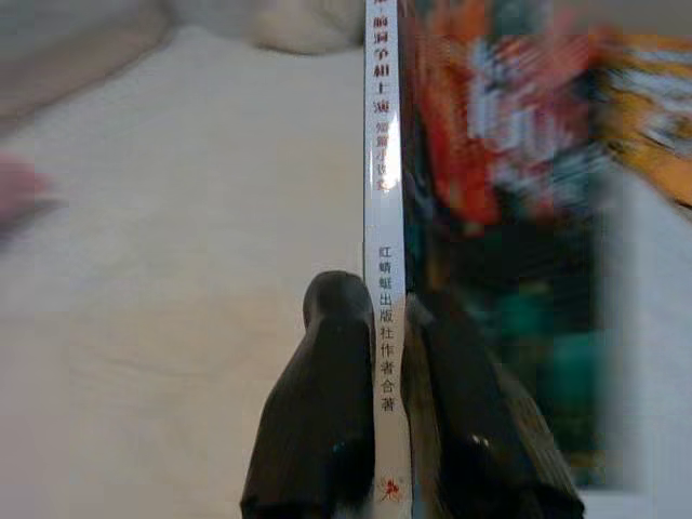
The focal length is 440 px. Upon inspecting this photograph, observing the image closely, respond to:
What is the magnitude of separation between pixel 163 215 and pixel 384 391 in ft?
1.369

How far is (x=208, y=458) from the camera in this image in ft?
0.853

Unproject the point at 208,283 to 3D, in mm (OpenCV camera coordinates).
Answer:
(-121, 18, 373)

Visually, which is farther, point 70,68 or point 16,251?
point 70,68

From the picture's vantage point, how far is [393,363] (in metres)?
0.095

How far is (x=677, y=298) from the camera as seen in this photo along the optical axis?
376 mm

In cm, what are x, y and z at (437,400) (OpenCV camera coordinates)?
(1.3, 2.0, 6.5)

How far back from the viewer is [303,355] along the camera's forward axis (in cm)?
7.2

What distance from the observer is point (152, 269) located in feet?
1.262

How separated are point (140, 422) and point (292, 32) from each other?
85.3 cm

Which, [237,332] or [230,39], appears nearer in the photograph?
[237,332]

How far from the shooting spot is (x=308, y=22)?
0.905m

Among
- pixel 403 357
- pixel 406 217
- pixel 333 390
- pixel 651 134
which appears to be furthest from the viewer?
pixel 651 134

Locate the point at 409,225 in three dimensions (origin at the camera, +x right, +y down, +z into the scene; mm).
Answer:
(16, -10, 117)

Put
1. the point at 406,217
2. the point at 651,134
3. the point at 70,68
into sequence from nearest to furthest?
the point at 406,217 < the point at 651,134 < the point at 70,68

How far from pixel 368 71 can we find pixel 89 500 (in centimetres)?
25.9

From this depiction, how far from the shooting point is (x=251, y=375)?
305 millimetres

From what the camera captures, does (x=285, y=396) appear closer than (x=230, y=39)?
Yes

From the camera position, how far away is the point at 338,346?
0.071 m

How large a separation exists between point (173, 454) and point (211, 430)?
24mm

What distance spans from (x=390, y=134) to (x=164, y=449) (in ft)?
0.787

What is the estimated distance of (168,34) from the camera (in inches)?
39.61

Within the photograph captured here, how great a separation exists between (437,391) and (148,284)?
35.2 centimetres
